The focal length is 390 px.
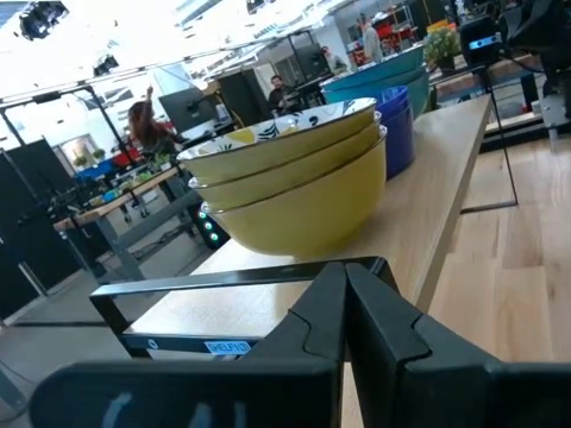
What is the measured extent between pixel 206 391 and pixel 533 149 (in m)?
0.711

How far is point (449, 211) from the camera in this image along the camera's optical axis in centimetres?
21.7

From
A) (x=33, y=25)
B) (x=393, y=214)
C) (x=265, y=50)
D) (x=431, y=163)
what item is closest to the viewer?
(x=393, y=214)

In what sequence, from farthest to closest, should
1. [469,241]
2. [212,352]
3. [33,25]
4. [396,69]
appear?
1. [33,25]
2. [469,241]
3. [396,69]
4. [212,352]

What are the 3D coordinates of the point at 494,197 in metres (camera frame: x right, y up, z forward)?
(0.288, 0.022, 0.509)

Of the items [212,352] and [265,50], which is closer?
[212,352]

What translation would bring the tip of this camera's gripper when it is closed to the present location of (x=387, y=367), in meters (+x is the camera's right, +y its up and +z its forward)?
(-0.001, -0.007, -0.043)

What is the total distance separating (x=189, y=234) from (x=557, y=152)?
3497mm

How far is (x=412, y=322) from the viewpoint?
0.070m

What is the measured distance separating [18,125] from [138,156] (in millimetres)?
1104

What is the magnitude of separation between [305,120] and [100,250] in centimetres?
364.2

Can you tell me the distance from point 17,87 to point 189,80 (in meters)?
1.624

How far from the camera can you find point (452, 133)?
35.3 cm

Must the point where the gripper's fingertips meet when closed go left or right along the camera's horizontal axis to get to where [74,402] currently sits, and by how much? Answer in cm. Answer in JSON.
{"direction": "left", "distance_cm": 3.8}

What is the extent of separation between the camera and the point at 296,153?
0.609 feet

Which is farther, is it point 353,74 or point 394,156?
point 353,74

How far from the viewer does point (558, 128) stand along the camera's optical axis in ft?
1.964

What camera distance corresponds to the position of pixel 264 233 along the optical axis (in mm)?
209

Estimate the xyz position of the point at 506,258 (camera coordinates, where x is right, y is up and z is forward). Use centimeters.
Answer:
(23.0, -4.6, 38.3)

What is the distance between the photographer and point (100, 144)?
4081mm

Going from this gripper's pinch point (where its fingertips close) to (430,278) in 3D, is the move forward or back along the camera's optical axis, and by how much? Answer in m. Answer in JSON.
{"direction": "forward", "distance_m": 0.066}

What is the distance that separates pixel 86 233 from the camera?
343.6 cm

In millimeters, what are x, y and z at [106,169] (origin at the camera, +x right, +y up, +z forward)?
(-1689, 423, 3776)

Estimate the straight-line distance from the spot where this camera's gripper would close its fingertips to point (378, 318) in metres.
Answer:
0.036

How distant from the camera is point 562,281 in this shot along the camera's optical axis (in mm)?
321

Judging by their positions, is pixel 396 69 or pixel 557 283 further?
pixel 396 69

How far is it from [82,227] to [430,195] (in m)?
3.711
